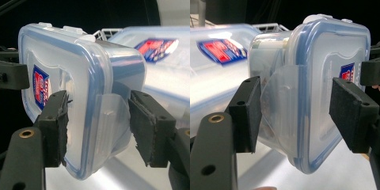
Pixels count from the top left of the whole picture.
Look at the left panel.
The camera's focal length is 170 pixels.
In terms of distance to the camera, between the spot at pixel [0, 37] and the small container @ [75, 55] the larger belongs to the spot at pixel [0, 37].
In terms of distance to the camera, between the spot at pixel [123, 108] and the spot at pixel [57, 149] the larger belongs to the spot at pixel [123, 108].
In terms of distance to the camera, between the spot at pixel [93, 108] and the spot at pixel [0, 118] the larger belongs to the spot at pixel [0, 118].
In terms of distance to the camera, between the spot at pixel [134, 168] and the spot at pixel [123, 108] the larger belongs to the spot at pixel [134, 168].
Going straight from the small container @ [75, 55] to the spot at pixel [123, 108] covers 4.2 cm.
As the crow flies, the spot at pixel [0, 37] to the spot at pixel [93, 108] is 112.0 cm.
